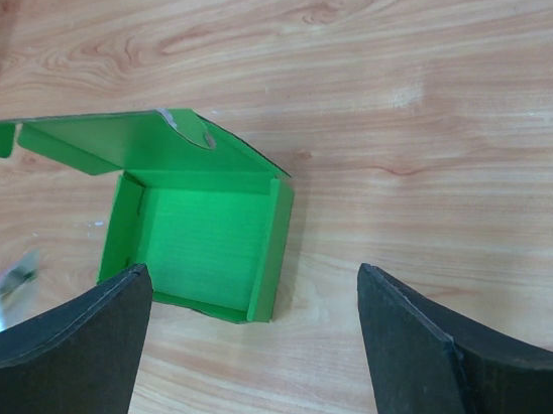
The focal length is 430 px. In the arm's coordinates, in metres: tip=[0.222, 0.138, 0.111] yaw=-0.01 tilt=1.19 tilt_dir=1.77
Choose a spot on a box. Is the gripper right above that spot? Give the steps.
Box: pixel (199, 223)
Where the gripper would land: (334, 302)
Error right in the picture ~ -0.092 m
Error up in the picture ~ 0.058 m
Picture right, in the arm's axes = (cos(yaw), sin(yaw)) = (cos(-0.01), sin(-0.01)) = (1.000, -0.010)
Picture up, in the arm's axes = (-sin(yaw), cos(yaw)) = (0.010, 1.000)
Move = error right * picture right + error up * picture up = -0.092 * (1.000, -0.010) + 0.058 * (0.010, 1.000) = (-0.091, 0.059) m
Goal = tip + move = (0.222, 0.138) + (-0.091, 0.059) = (0.131, 0.197) m
Length of the move = sqrt((-0.091)**2 + 0.059**2) = 0.108 m
Lined up (within 0.02 m)? 0.108 >= 0.02, so no
